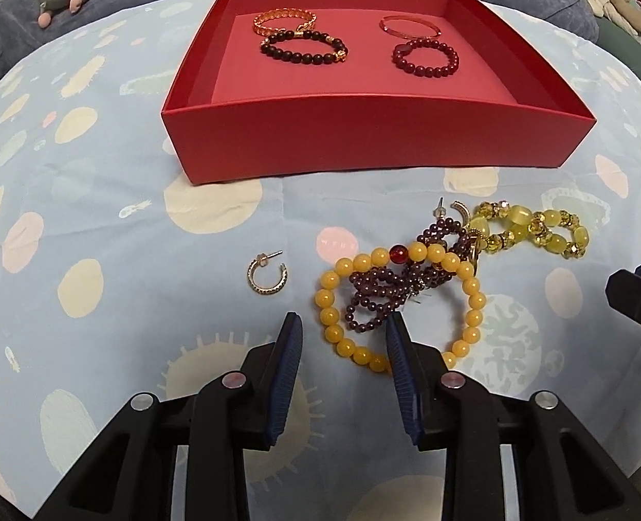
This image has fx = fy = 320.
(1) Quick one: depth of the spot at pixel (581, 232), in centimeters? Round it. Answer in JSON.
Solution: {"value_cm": 14}
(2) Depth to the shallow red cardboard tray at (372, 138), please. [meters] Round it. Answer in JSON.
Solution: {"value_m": 0.14}
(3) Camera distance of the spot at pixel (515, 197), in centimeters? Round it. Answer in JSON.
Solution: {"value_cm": 16}
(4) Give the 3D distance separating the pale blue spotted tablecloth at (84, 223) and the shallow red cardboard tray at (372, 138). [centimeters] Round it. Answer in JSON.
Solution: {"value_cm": 17}
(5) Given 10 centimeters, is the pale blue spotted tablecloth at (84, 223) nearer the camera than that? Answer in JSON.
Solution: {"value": false}
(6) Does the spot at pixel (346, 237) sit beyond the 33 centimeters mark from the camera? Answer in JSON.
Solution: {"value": false}
